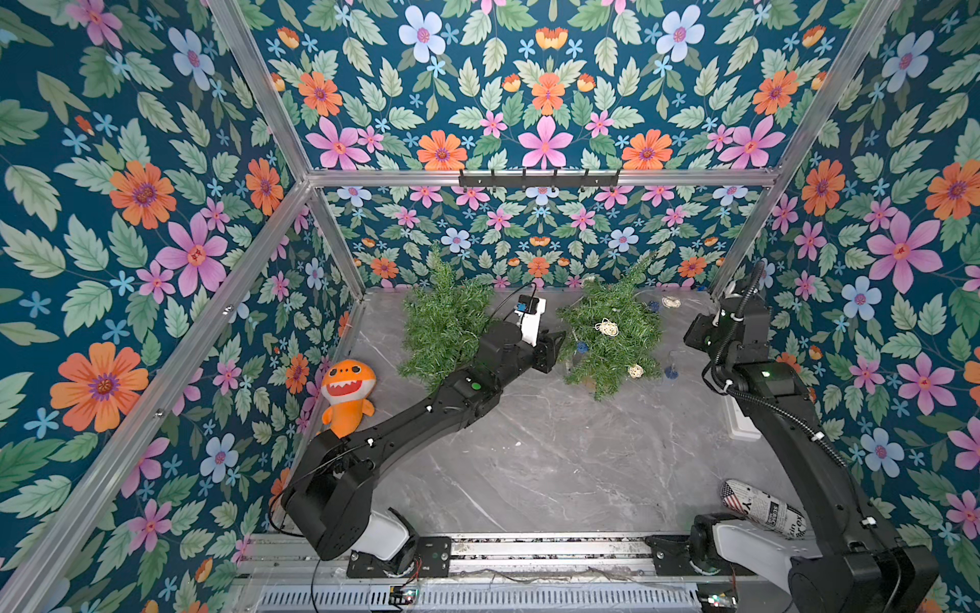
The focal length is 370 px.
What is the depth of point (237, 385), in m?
0.757
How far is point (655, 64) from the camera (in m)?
0.768
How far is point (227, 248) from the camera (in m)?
0.725
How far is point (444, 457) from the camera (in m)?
0.892
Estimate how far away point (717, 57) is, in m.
0.761
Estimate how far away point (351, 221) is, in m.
1.065
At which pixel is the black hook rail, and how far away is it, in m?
(524, 181), 0.929 m
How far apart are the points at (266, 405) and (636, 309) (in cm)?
83.6
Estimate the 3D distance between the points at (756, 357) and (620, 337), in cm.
27.7
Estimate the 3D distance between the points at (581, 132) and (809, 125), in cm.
50.7
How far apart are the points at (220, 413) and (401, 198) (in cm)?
64.1
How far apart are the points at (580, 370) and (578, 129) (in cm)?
56.3
